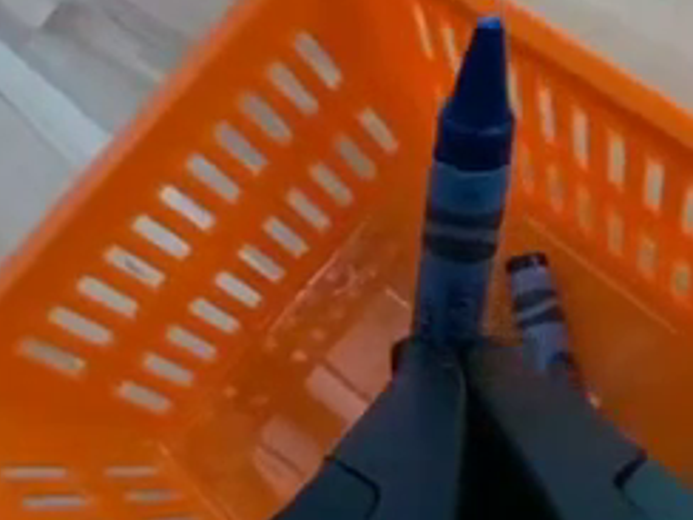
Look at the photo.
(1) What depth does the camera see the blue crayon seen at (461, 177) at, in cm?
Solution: The camera is 9.7 cm from the blue crayon seen at (461, 177).
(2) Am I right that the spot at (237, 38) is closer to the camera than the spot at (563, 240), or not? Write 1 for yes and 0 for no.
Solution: 1
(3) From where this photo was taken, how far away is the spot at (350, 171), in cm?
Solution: 18.4 cm from the camera.
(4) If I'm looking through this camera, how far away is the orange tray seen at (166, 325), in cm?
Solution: Its depth is about 17.6 cm.
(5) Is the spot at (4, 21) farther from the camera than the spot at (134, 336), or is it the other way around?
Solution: The spot at (4, 21) is the farther one.
